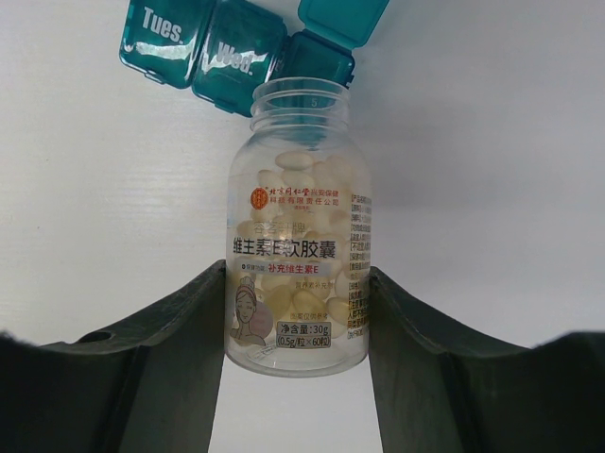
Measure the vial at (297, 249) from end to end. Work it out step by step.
Real size ≈ 9.1 cm
Opposite edges: (295, 377), (302, 78)
Size in pixels = √((302 - 295)² + (377 - 78)²) = 299 px
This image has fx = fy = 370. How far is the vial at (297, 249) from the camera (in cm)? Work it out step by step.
Distance = focal length · real size / size in pixels = 370 · 9.1 / 299 = 11.3 cm
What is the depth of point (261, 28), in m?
0.140
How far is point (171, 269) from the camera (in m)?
0.210
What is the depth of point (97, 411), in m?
0.058
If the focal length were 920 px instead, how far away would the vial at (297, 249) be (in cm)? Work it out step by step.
Distance = focal length · real size / size in pixels = 920 · 9.1 / 299 = 28.0 cm
